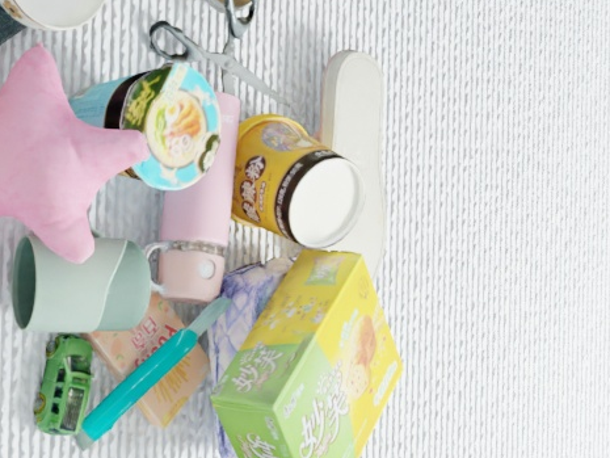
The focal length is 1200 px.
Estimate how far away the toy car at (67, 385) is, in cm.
108.5
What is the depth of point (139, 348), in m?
1.129
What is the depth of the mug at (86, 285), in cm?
105.7
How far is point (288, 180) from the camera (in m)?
1.128
